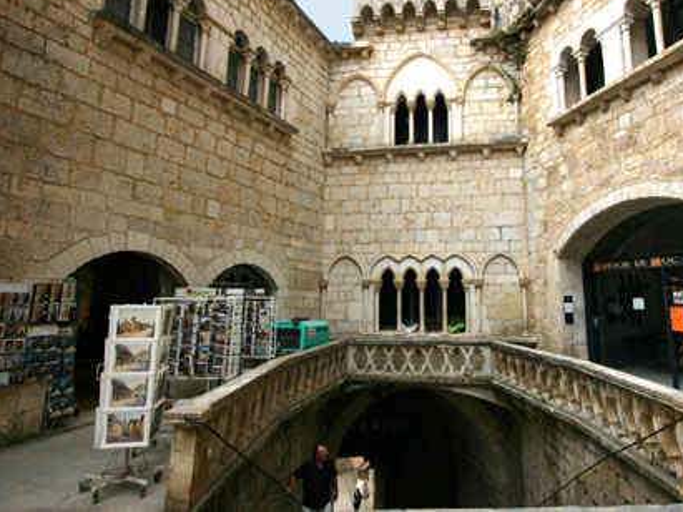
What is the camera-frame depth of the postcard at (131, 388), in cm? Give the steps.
Edge pixels: (108, 391), (150, 391)
True size across the line of sight ≈ 34.3 cm
Size in the image = 150 - 108 = 42 px
Focal length ≈ 450 px
Distance = focal length · true size / size in the image = 450 · 34.3 / 42 = 367.5 cm
